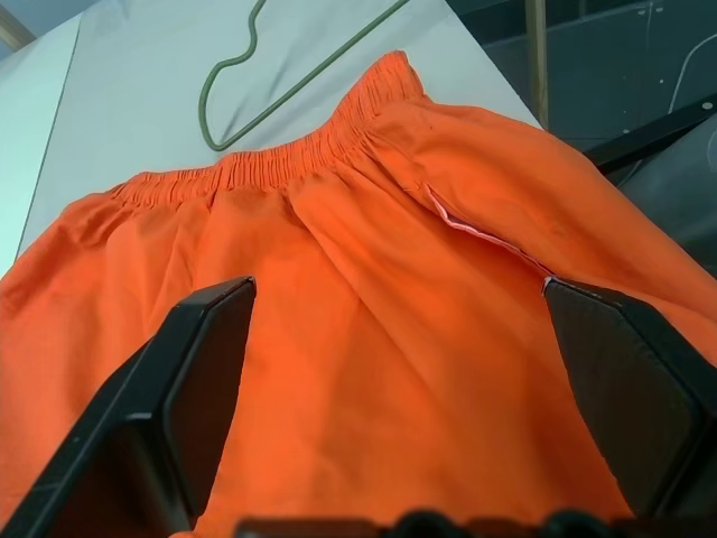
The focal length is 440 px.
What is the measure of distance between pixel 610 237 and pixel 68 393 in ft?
0.85

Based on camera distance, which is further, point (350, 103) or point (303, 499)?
point (350, 103)

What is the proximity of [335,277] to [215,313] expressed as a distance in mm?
130

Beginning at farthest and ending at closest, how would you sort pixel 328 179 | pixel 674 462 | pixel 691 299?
pixel 328 179 → pixel 691 299 → pixel 674 462

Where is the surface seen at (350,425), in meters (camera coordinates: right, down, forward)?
(-0.002, 0.059, 0.171)

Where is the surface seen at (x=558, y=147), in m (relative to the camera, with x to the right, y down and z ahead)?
(0.076, -0.047, 0.166)

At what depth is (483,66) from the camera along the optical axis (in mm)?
264

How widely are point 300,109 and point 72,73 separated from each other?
0.39 m

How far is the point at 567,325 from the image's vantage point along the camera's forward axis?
9.5 centimetres

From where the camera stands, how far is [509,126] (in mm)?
177

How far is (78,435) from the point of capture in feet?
0.20

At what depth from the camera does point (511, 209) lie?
167 mm

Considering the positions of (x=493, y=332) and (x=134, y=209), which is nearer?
(x=493, y=332)

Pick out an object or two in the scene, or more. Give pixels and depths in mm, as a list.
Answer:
- fabric (370, 371): 178 mm

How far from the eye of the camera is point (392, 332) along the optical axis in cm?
17.8

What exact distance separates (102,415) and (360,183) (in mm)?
176

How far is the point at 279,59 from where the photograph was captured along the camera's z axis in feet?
1.16

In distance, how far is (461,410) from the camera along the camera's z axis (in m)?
0.15
